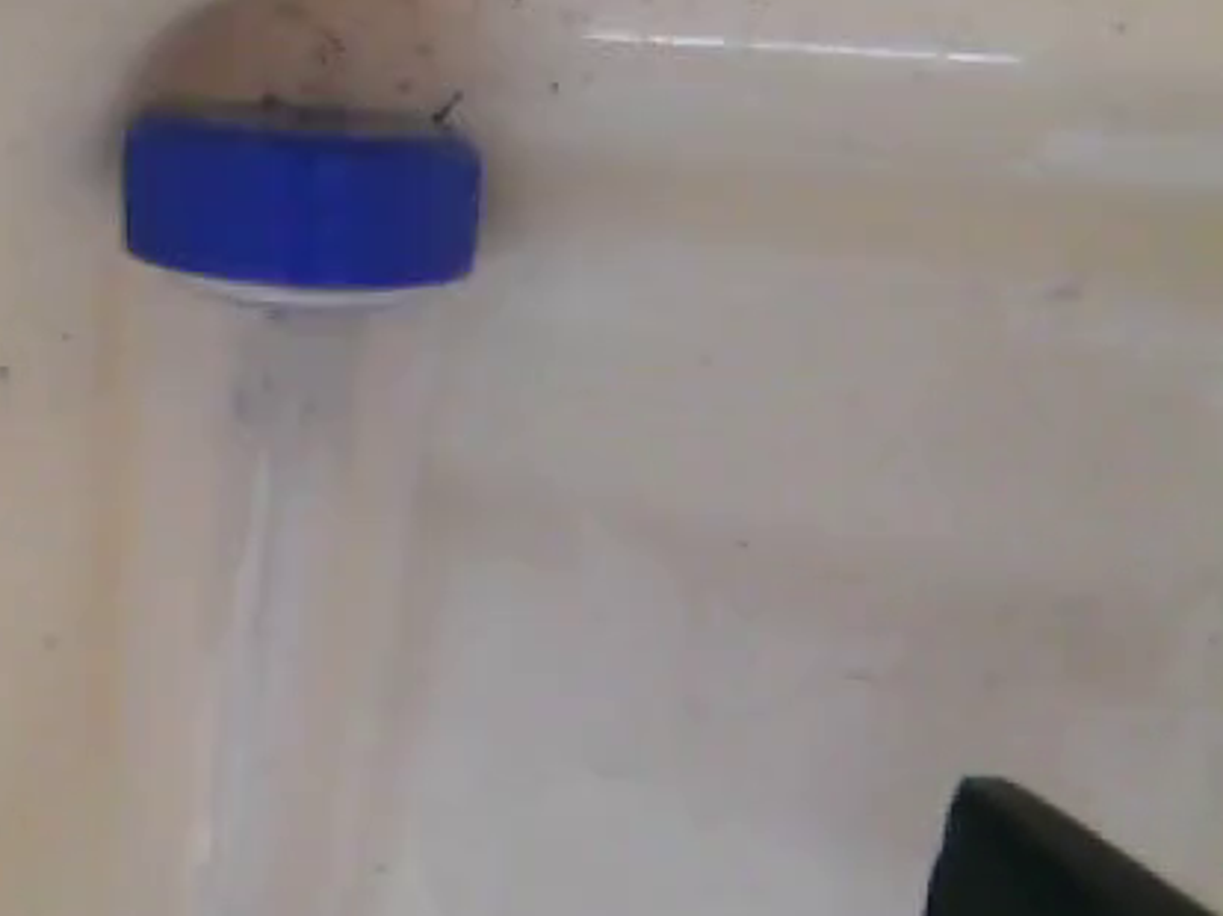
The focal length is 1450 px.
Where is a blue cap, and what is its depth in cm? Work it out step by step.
Location: (299, 199)
Edge pixels: (124, 181), (477, 214)
Apparent size = sqrt((477 - 124)^2 + (214 - 181)^2) = 355 px
Actual size ≈ 3.2 cm
Depth = focal length * actual size / apparent size = 1450 * 3.2 / 355 = 13.1 cm
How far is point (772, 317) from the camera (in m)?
0.139
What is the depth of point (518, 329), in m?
0.147
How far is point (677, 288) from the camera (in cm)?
14.1
